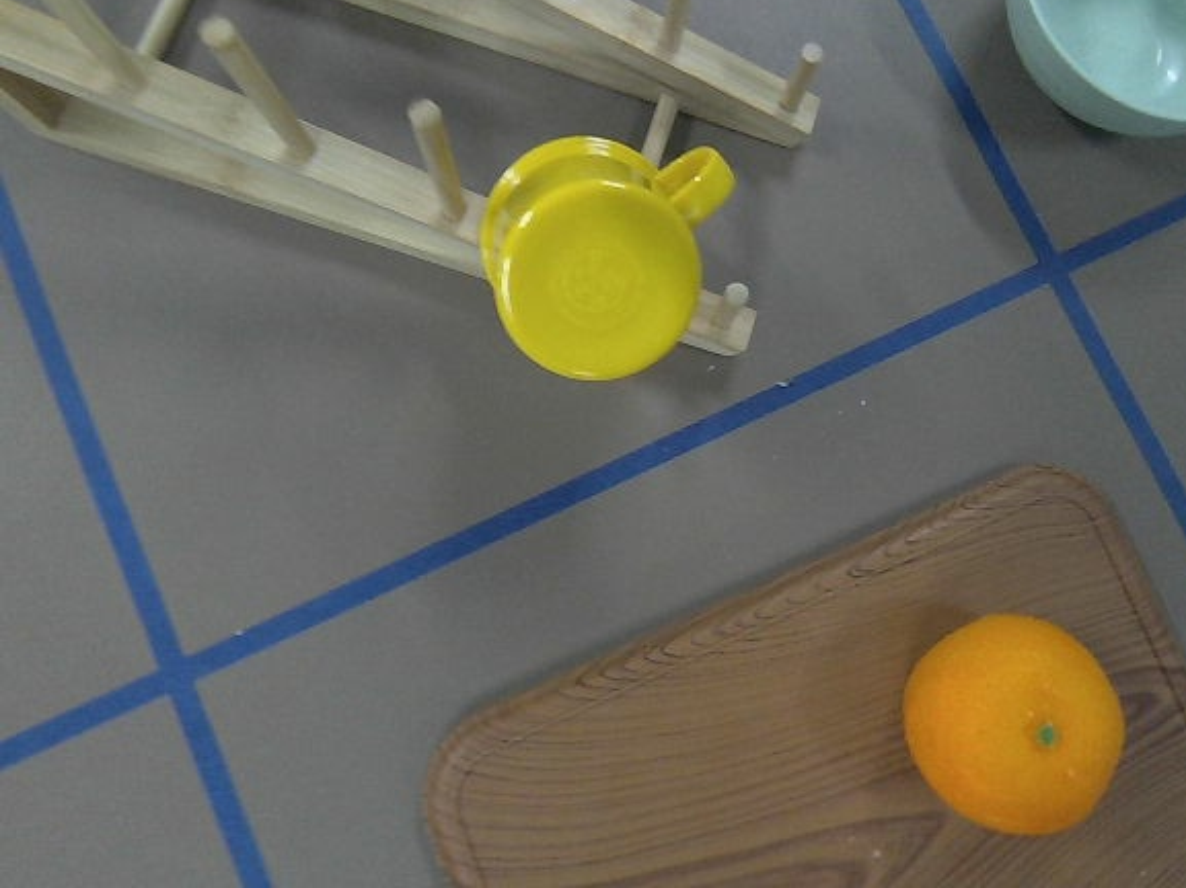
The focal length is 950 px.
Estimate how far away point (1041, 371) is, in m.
0.420
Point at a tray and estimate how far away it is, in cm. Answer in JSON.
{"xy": [728, 753], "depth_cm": 36.7}
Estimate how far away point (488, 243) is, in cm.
33.8
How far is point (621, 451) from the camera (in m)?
0.397
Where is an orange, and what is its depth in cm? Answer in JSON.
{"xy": [1012, 708], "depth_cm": 32.8}
